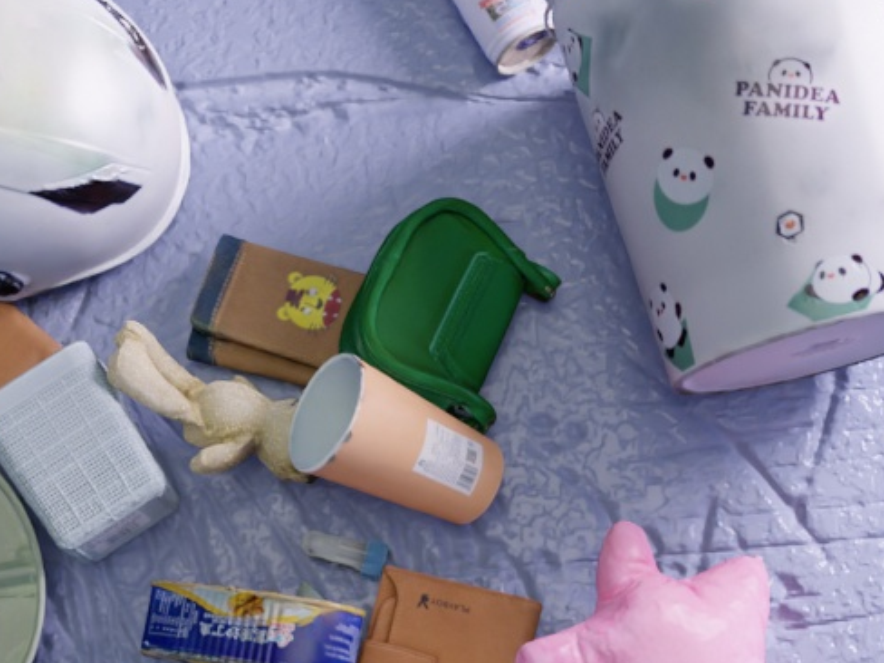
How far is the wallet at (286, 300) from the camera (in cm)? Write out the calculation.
Edges: (197, 293), (341, 335)
Physical span ≈ 10.0 cm
Span in the image = sqrt((341 - 197)^2 + (335 - 293)^2) = 150 px
Focal length ≈ 1660 px
Distance = focal length * physical span / span in the image = 1660 * 10.0 / 150 = 110.7 cm
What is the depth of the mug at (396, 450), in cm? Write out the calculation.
Edges: (298, 397), (487, 509)
Physical span ≈ 13.8 cm
Span in the image = sqrt((487 - 298)^2 + (509 - 397)^2) = 220 px
Distance = focal length * physical span / span in the image = 1660 * 13.8 / 220 = 104.1 cm
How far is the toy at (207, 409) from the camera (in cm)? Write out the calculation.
Edges: (107, 378), (307, 478)
Physical span ≈ 14.4 cm
Span in the image = sqrt((307 - 107)^2 + (478 - 378)^2) = 224 px
Distance = focal length * physical span / span in the image = 1660 * 14.4 / 224 = 106.7 cm
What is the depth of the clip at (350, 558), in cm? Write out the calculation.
Edges: (301, 540), (388, 563)
Physical span ≈ 5.8 cm
Span in the image = sqrt((388 - 301)^2 + (563 - 540)^2) = 90 px
Distance = focal length * physical span / span in the image = 1660 * 5.8 / 90 = 107.0 cm
